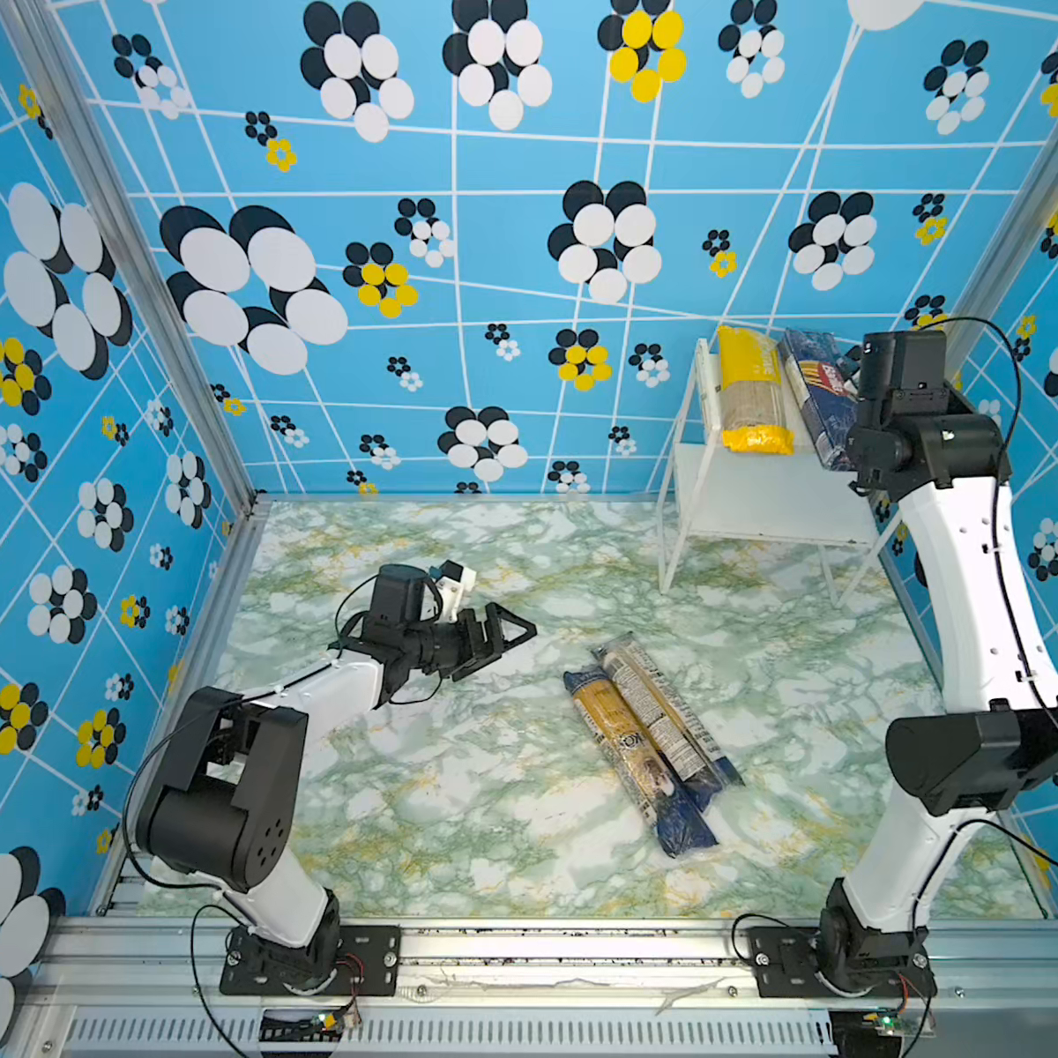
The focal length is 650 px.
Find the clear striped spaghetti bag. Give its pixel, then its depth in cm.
(697, 759), 87.4 cm
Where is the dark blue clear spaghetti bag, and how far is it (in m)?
(681, 823), 0.817 m
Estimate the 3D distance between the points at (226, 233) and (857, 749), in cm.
113.2
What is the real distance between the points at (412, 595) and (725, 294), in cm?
64.9
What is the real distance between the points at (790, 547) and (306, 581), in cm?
84.8
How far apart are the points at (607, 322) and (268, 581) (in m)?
0.70
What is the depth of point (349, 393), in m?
1.09
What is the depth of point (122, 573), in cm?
90.7
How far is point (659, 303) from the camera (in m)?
0.97
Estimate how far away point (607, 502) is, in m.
1.23
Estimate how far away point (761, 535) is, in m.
0.95
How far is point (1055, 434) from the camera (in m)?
0.83
